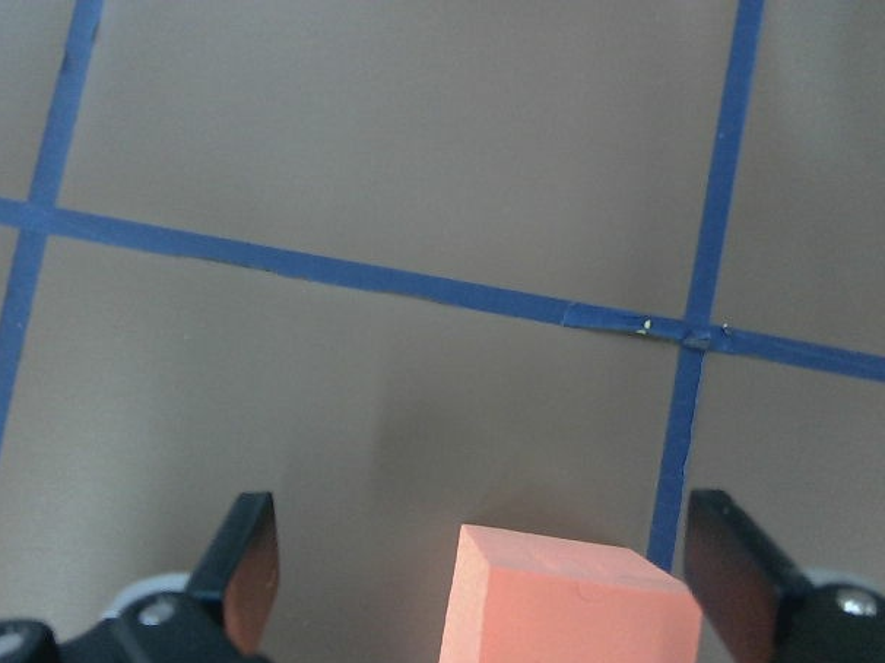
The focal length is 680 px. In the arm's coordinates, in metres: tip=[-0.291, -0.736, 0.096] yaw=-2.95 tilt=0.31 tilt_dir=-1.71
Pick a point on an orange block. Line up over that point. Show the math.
Orange block: pixel (555, 619)
Going straight down, the gripper lands at: (442, 477)
Gap right in the image ≈ 0.025 m
Gap up in the image ≈ -0.033 m
Image right, in the arm's axes = (cos(yaw), sin(yaw)) = (cos(-2.95), sin(-2.95)) = (-0.982, -0.190)
Image up, in the arm's axes = (-sin(yaw), cos(yaw)) = (0.190, -0.982)
Move = gap right × image right + gap up × image up = 0.025 × (-0.982, -0.190) + (-0.033) × (0.190, -0.982) = (-0.031, 0.028) m
Target = tip + move = (-0.291, -0.736) + (-0.031, 0.028) = (-0.322, -0.708) m
Distance to move = √((-0.031)² + 0.028²) = 0.042 m
Lined up before moving (within 0.02 m)? 0.042 ≥ 0.02, so no
